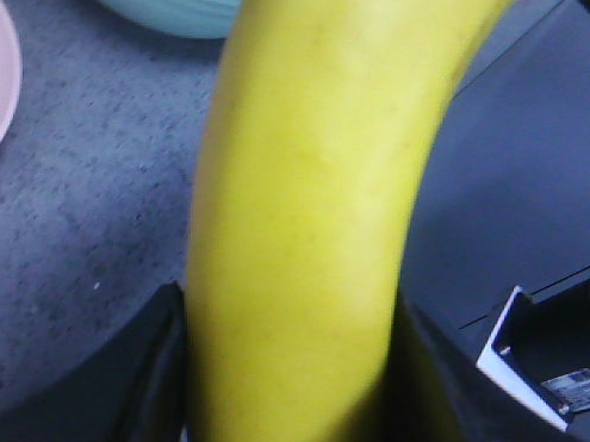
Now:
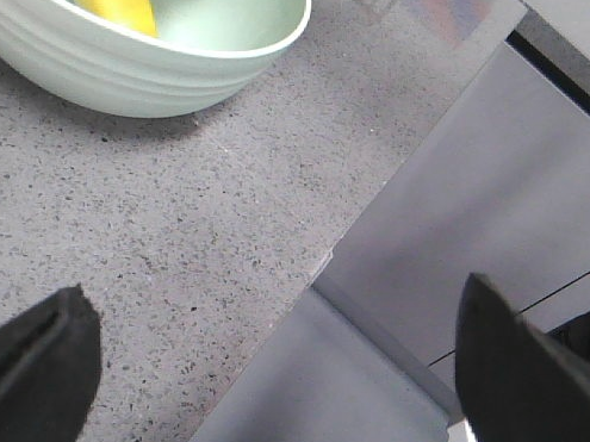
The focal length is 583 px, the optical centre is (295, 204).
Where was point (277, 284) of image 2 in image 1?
hidden
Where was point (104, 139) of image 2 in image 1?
[151, 59]
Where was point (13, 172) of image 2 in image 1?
[69, 81]
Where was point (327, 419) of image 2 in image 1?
hidden
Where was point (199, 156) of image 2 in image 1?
hidden
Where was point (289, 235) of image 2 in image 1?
hidden
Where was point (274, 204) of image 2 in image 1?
hidden
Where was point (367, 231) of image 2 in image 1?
hidden
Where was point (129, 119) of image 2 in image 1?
[177, 42]
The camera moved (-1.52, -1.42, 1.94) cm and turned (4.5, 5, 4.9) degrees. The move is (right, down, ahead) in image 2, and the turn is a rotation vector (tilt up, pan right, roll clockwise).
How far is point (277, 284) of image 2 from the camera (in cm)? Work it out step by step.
In image 1: hidden, so can't triangulate
Depth by eye ≈ 32.9 cm
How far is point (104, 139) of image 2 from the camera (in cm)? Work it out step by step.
In image 1: (151, 59)
Lens distortion: small
With the camera's turn undone = (151, 59) rotated by (-4.5, -5, -4.9) degrees = (88, 119)
Shift in y = 119 − 139 = -20 px
Pixels from centre = 119 − 204 = -85 px
Depth = (focal length × move down − pixels from centre × move ahead) / shift = (583 × (-1.42) − (-85) × 1.94) / (-20) = (-827.86 − (-164.9)) / (-20) = -662.96 / (-20) = 33.1 cm
